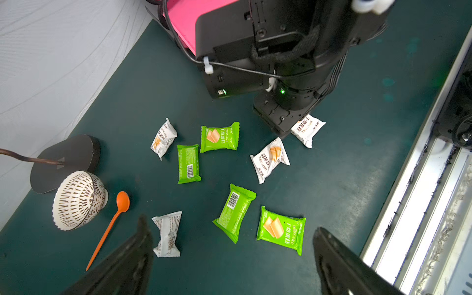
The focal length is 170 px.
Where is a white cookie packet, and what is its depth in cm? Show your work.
Location: (307, 127)
Edge pixels: (300, 140), (313, 117)
Span in pixels = √((313 − 300)² + (140 − 117)²) = 26 px
True span ≈ 4.6 cm
Distance = focal length × true span / span in pixels = 170 × 4.6 / 26 = 30.1 cm
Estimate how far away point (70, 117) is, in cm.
46.7
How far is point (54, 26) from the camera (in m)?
0.377
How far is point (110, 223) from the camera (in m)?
0.363
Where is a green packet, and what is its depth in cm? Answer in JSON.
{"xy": [241, 196], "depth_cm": 29.7}
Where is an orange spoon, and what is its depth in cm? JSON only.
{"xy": [122, 198], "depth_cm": 36.2}
